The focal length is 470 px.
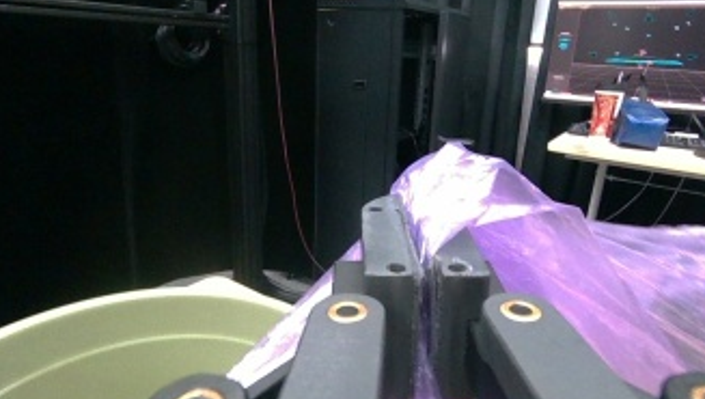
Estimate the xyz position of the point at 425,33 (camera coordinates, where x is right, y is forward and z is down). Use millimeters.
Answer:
(259, 1643, -586)

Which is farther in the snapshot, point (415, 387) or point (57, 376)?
point (57, 376)

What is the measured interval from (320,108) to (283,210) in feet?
1.263

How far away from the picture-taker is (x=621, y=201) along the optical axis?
1786 mm

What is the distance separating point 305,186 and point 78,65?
77.7cm

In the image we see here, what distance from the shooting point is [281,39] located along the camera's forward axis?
1.485 metres

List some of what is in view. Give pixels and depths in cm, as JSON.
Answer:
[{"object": "monitor desk", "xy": [686, 160], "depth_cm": 128.5}]

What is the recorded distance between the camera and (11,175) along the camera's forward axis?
113.1 cm

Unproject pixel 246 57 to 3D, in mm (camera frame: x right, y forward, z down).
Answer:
(-330, 1477, -446)

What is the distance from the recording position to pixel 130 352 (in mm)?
292

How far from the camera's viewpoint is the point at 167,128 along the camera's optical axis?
1.429 metres

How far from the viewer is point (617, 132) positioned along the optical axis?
1.381 metres

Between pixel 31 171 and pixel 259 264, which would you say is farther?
pixel 259 264

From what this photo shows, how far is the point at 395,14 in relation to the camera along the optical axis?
57.39 inches

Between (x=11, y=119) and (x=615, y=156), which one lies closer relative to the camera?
(x=11, y=119)

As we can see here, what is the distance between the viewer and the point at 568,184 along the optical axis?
192.1 centimetres

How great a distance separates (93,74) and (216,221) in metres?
0.618

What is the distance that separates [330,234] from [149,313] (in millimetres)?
1467
